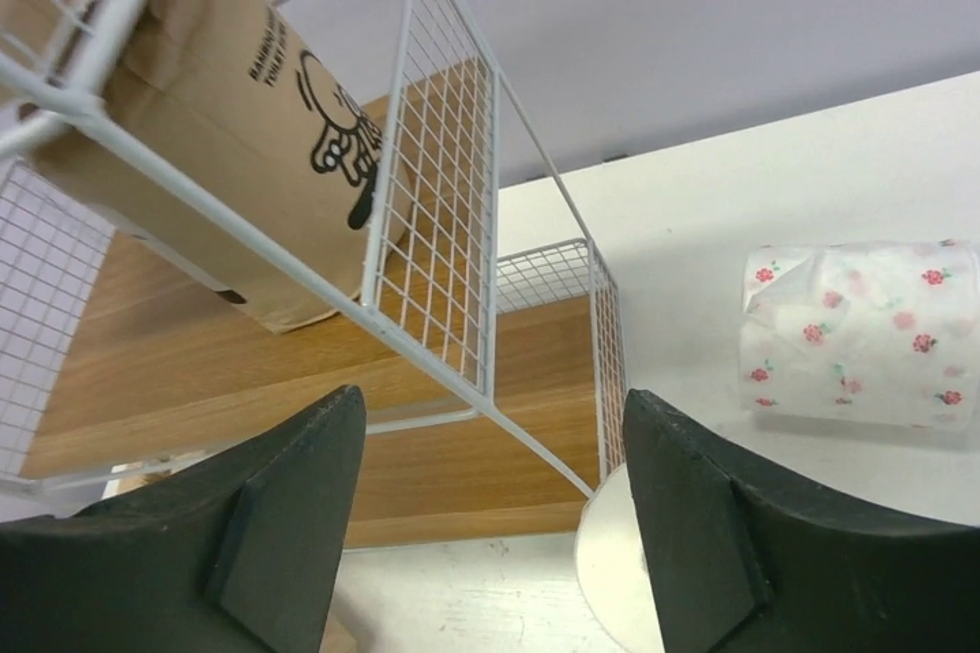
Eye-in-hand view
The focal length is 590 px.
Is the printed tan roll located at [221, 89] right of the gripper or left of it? Pretty sure it's left.
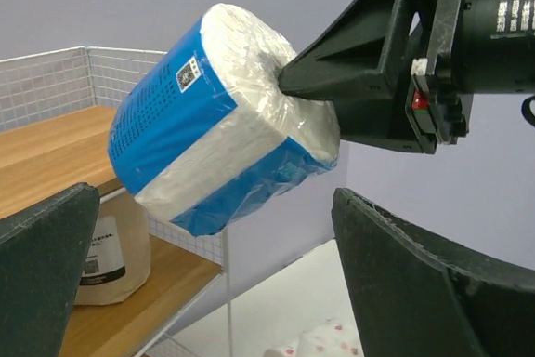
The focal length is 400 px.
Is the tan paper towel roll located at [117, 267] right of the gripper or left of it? Pretty sure it's left.
